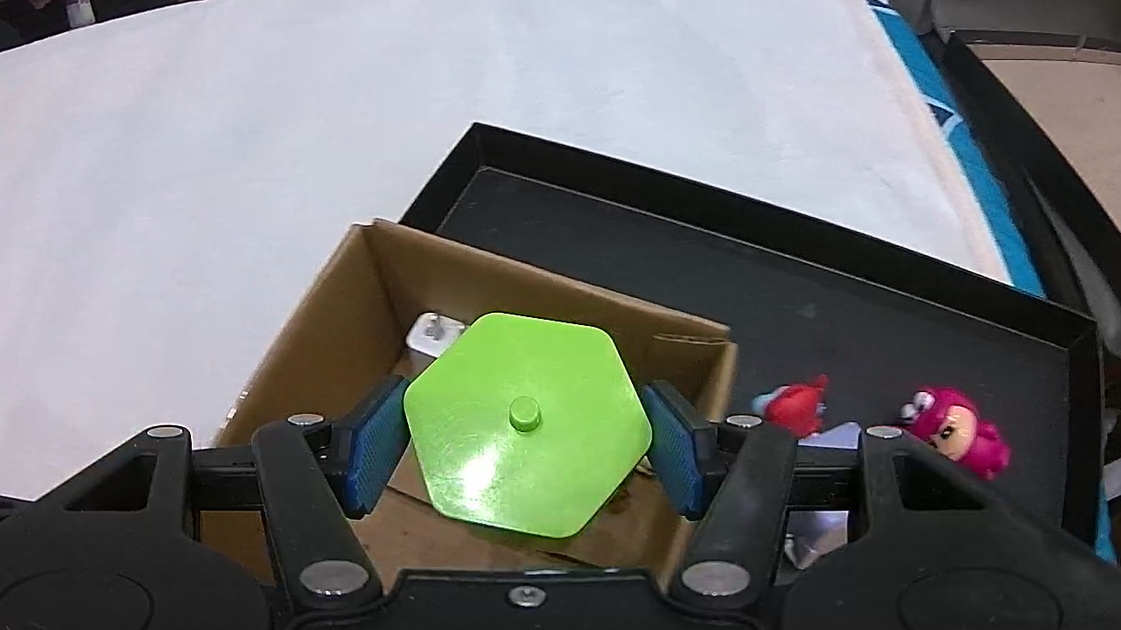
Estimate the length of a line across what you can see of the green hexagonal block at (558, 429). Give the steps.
Actual size ~ 4.8 cm
Edges: (405, 406), (648, 444)
Size in pixels = sqrt((648 - 405)**2 + (444 - 406)**2) = 246 px
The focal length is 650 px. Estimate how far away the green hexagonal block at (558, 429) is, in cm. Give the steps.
Depth = focal length * actual size / size in pixels = 650 * 4.8 / 246 = 12.7 cm
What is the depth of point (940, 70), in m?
0.492
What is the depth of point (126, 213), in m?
0.376
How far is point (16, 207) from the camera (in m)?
0.385
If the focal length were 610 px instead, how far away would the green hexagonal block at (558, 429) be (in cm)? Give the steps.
Depth = focal length * actual size / size in pixels = 610 * 4.8 / 246 = 11.9 cm
